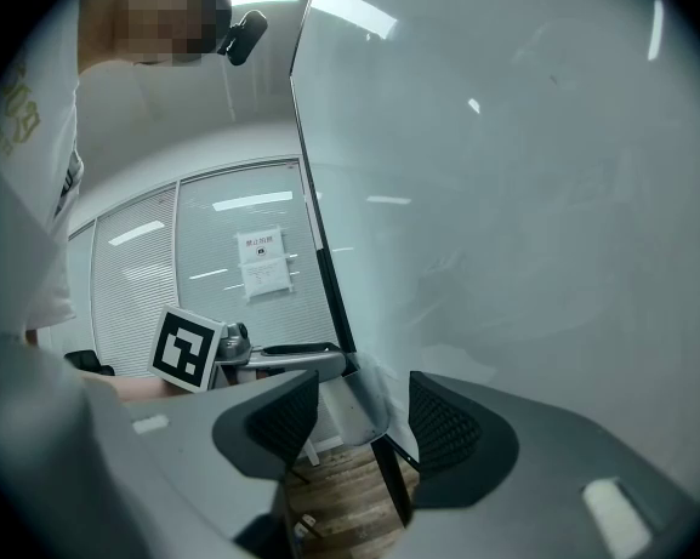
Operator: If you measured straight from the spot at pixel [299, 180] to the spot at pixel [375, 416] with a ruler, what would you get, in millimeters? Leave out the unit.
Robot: 1647
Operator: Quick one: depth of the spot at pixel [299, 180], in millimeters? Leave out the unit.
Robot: 1418
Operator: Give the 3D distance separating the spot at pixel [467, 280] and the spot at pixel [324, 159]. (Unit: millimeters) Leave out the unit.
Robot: 244
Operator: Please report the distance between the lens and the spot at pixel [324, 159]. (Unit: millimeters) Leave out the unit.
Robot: 232
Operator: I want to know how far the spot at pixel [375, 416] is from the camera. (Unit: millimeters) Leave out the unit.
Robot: 179
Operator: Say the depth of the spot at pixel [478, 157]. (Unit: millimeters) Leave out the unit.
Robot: 63
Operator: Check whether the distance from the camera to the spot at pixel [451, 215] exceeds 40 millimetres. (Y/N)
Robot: Y
